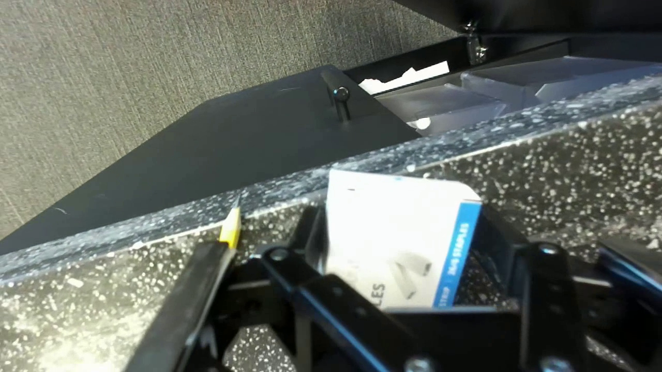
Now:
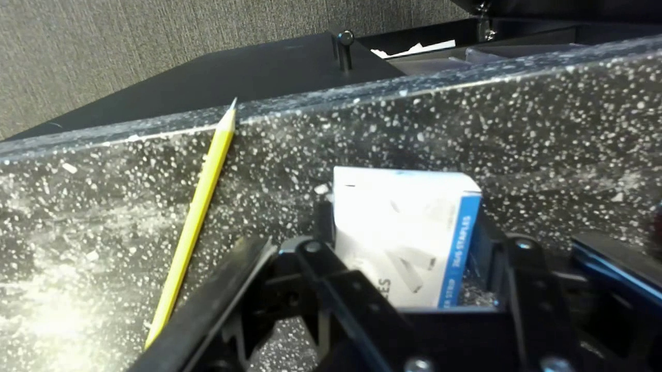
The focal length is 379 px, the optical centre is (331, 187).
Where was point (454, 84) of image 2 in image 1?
[463, 153]
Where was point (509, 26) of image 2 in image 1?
[499, 41]
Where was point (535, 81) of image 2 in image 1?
[547, 141]
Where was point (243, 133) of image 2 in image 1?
[250, 227]
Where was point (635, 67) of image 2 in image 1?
[651, 115]
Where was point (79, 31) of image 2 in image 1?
[78, 94]
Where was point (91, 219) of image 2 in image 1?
[102, 330]
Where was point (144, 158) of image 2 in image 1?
[150, 264]
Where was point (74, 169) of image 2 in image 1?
[80, 283]
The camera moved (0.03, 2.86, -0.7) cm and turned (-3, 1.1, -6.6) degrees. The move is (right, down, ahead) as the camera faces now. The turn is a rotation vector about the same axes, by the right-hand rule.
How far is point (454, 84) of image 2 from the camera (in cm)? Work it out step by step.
In image 1: (463, 153)
Lens distortion: small
With the camera's turn undone = (463, 153) rotated by (3, -1.1, 6.6) degrees = (460, 148)
Shift in y = 148 - 84 = 64 px
Pixels from centre = 148 - 187 = -39 px
Depth = (focal length × move down - pixels from centre × move ahead) / shift = (379 × 2.86 - (-39) × (-0.7)) / 64 = (1083.94 - 27.3) / 64 = 1056.64 / 64 = 16.5 cm
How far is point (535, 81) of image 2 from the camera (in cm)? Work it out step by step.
In image 1: (547, 141)
Lens distortion: small
With the camera's turn undone = (547, 141) rotated by (3, -1.1, 6.6) degrees = (544, 146)
Shift in y = 146 - 81 = 65 px
Pixels from centre = 146 - 187 = -41 px
Depth = (focal length × move down - pixels from centre × move ahead) / shift = (379 × 2.86 - (-41) × (-0.7)) / 65 = (1083.94 - 28.7) / 65 = 1055.24 / 65 = 16.2 cm
